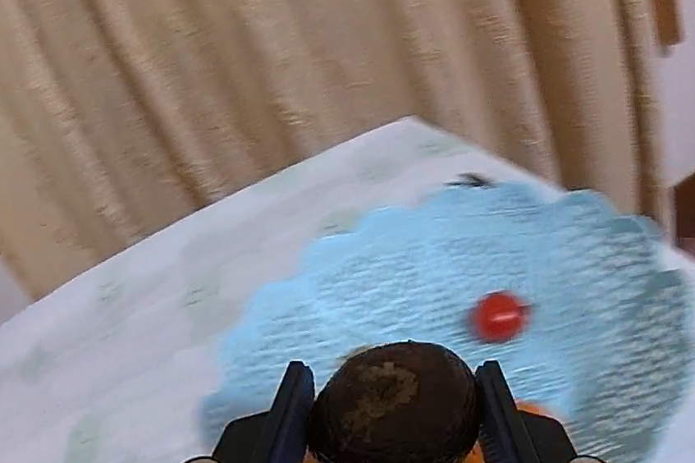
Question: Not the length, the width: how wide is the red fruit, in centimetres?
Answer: 2.5

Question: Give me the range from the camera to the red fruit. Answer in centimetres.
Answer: 24.3

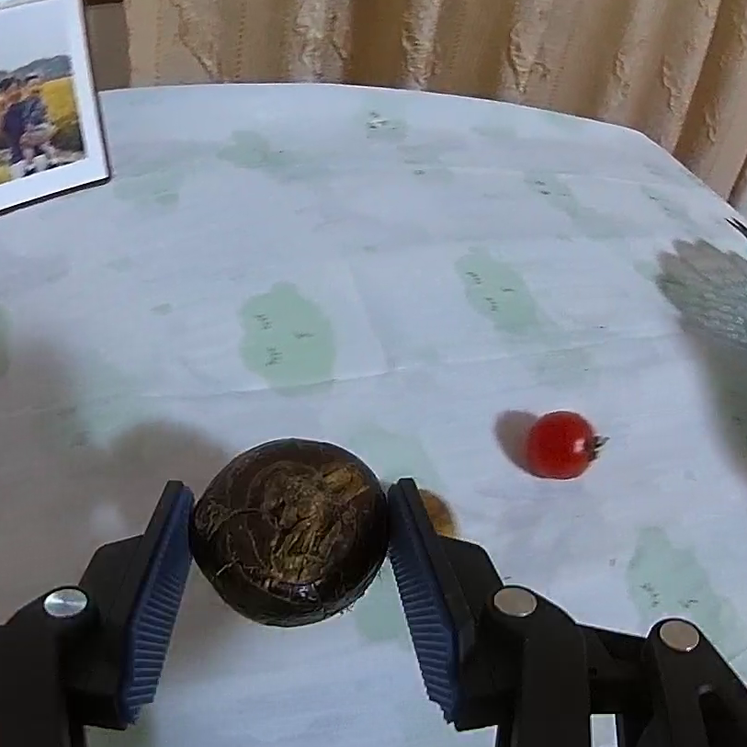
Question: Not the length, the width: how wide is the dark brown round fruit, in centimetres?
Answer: 3.9

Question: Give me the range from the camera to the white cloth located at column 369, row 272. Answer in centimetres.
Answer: 29.6

